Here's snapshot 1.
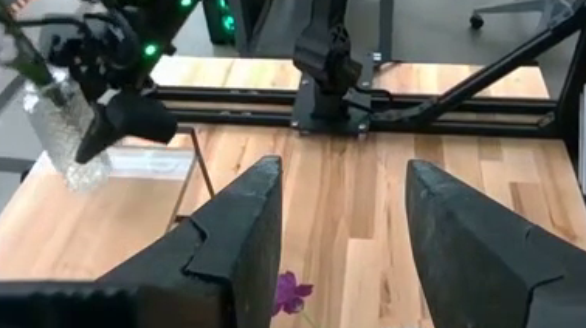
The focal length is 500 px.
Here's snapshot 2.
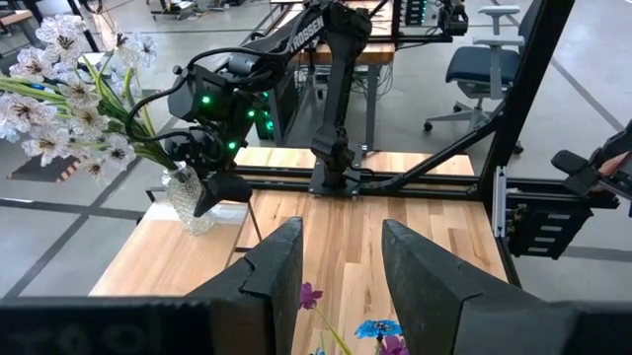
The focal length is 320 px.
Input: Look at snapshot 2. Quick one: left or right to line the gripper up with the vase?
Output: left
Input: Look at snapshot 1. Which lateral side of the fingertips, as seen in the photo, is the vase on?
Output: left
